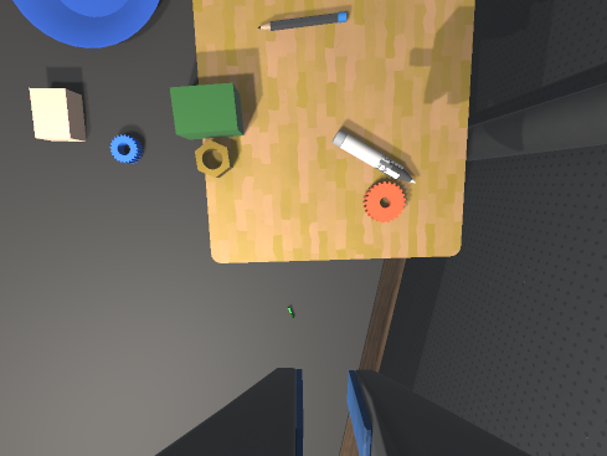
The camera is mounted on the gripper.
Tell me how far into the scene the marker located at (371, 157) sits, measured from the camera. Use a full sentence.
The camera sees the marker located at (371, 157) at a depth of 0.358 m.
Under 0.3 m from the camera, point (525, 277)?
No.
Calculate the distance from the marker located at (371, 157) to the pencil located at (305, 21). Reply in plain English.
Straight-line distance, the marker located at (371, 157) to the pencil located at (305, 21): 0.173 m.
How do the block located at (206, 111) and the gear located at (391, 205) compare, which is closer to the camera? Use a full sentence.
Between the block located at (206, 111) and the gear located at (391, 205), the one that comes first in depth is the block.
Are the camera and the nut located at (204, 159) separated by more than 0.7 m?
No.
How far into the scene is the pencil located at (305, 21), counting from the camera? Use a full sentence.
The z-distance from the camera to the pencil located at (305, 21) is 0.341 m.
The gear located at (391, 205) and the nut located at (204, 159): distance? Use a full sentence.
The Euclidean distance from the gear located at (391, 205) to the nut located at (204, 159) measures 0.239 m.
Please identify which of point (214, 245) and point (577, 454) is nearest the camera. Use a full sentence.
Of point (214, 245) and point (577, 454), nearest the camera position is point (214, 245).
